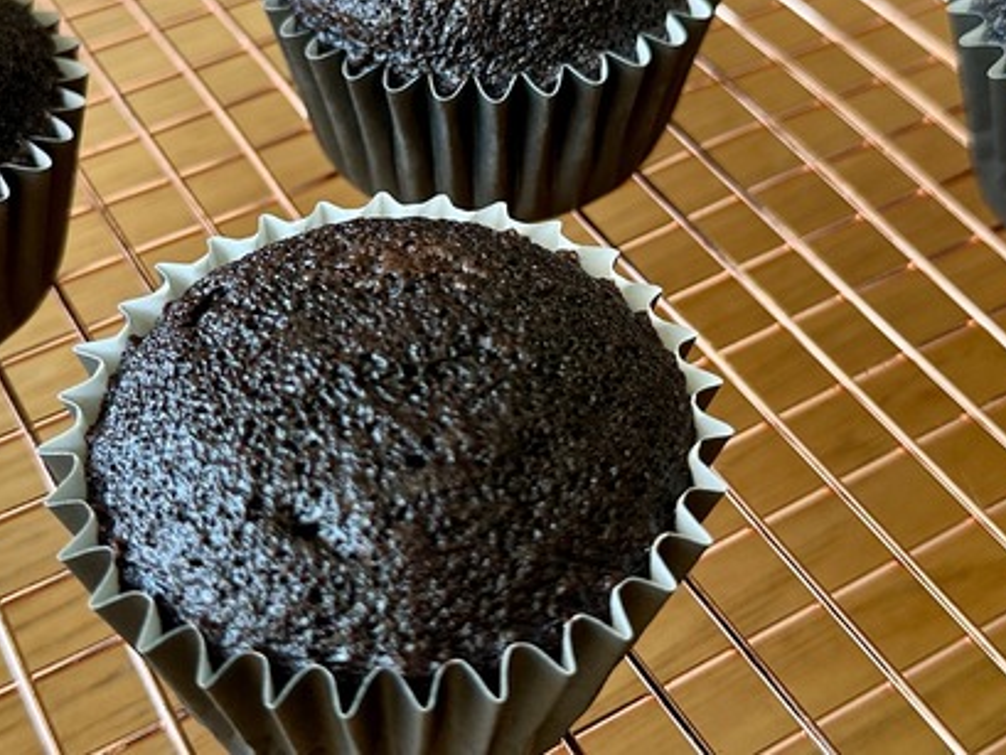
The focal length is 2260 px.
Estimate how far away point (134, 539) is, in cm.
24.5
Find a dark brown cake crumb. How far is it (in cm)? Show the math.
Location: (389, 446)
Opposite edges: (89, 475), (689, 421)
Apparent span = sqrt((689 - 89)^2 + (475 - 421)^2) = 602 px
True span: about 6.4 cm
Distance = focal length * true span / apparent span = 2260 * 6.4 / 602 = 24.0 cm
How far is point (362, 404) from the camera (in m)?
0.240
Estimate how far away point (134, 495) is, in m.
0.247
